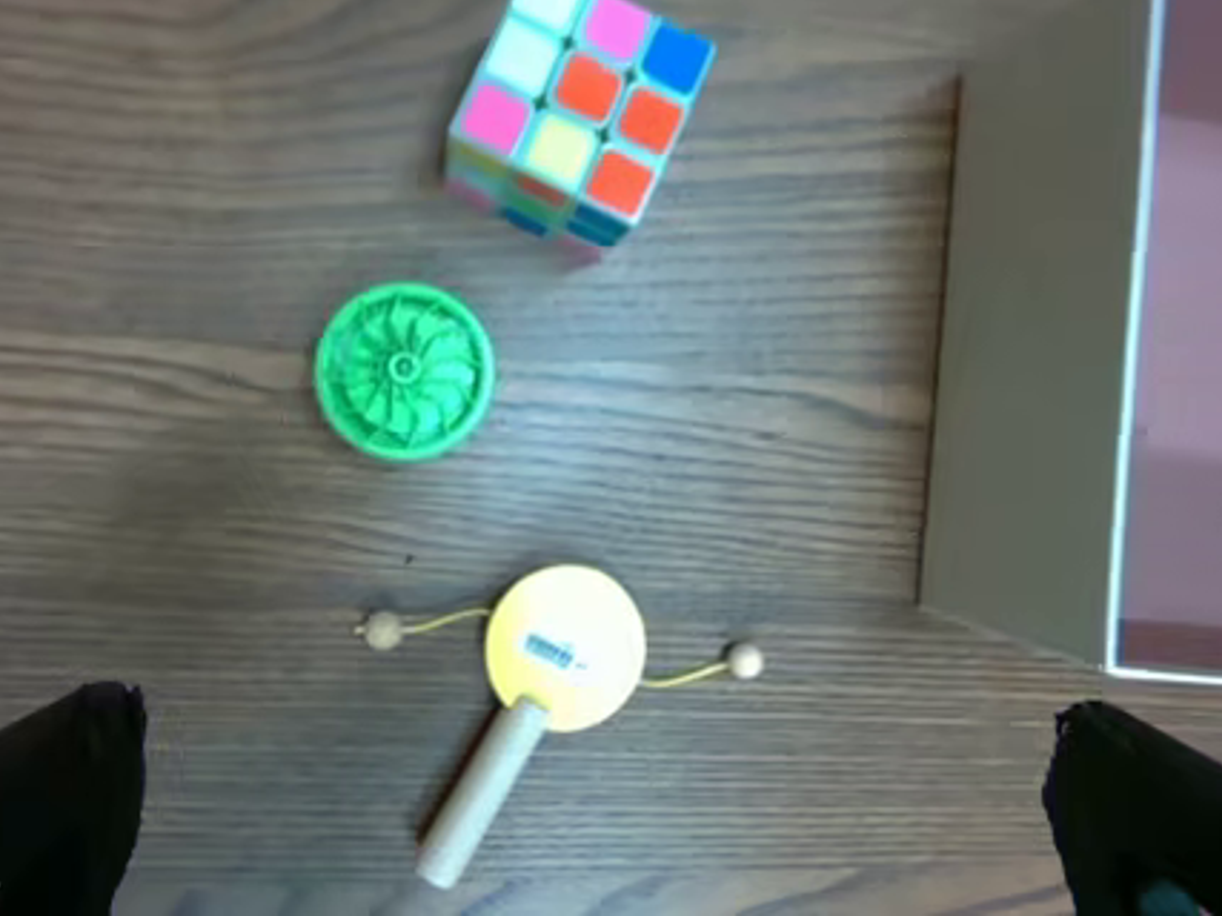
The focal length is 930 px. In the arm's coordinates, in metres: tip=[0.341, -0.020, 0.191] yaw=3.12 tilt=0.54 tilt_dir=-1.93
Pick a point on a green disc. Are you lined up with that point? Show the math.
Green disc: at (404, 367)
Going straight down, the gripper lands at: (472, 545)
Offset right in the picture: about -0.021 m
Offset up in the picture: about 0.054 m
Picture right, in the arm's axes = (cos(yaw), sin(yaw)) = (cos(3.12), sin(3.12)) = (-1.000, 0.022)
Picture up, in the arm's axes = (-sin(yaw), cos(yaw)) = (-0.022, -1.000)
Move = offset right * picture right + offset up * picture up = -0.021 * (-1.000, 0.022) + 0.054 * (-0.022, -1.000) = (0.020, -0.054) m
New position = tip + move = (0.341, -0.020) + (0.020, -0.054) = (0.361, -0.074) m
Length of the move = sqrt(0.020^2 + (-0.054)^2) = 0.058 m
Lined up (within 0.02 m)? 0.058 >= 0.02, so no
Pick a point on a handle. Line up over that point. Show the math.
Handle: at (456, 834)
Going straight down, the gripper lands at: (472, 545)
Offset right in the picture: about -0.004 m
Offset up in the picture: about -0.082 m
Picture right, in the arm's axes = (cos(yaw), sin(yaw)) = (cos(3.12), sin(3.12)) = (-1.000, 0.022)
Picture up, in the arm's axes = (-sin(yaw), cos(yaw)) = (-0.022, -1.000)
Move = offset right * picture right + offset up * picture up = -0.004 * (-1.000, 0.022) + (-0.082) * (-0.022, -1.000) = (0.006, 0.082) m
New position = tip + move = (0.341, -0.020) + (0.006, 0.082) = (0.347, 0.062) m
Length of the move = sqrt(0.006^2 + 0.082^2) = 0.082 m
Lined up already (within 0.02 m)? 0.082 >= 0.02, so no
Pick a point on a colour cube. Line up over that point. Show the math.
Colour cube: at (582, 90)
Going straight down, the gripper lands at: (472, 545)
Offset right in the picture: about 0.023 m
Offset up in the picture: about 0.125 m
Picture right, in the arm's axes = (cos(yaw), sin(yaw)) = (cos(3.12), sin(3.12)) = (-1.000, 0.022)
Picture up, in the arm's axes = (-sin(yaw), cos(yaw)) = (-0.022, -1.000)
Move = offset right * picture right + offset up * picture up = 0.023 * (-1.000, 0.022) + 0.125 * (-0.022, -1.000) = (-0.026, -0.124) m
New position = tip + move = (0.341, -0.020) + (-0.026, -0.124) = (0.315, -0.144) m
Length of the move = sqrt((-0.026)^2 + (-0.124)^2) = 0.127 m
Lined up already (within 0.02 m)? 0.127 >= 0.02, so no
